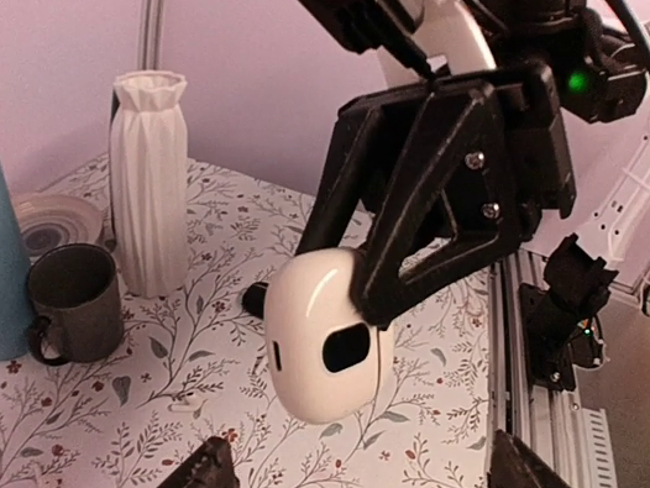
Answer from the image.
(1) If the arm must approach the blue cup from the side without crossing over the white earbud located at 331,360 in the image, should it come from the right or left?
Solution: left
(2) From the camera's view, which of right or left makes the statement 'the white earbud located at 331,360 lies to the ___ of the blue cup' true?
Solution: right
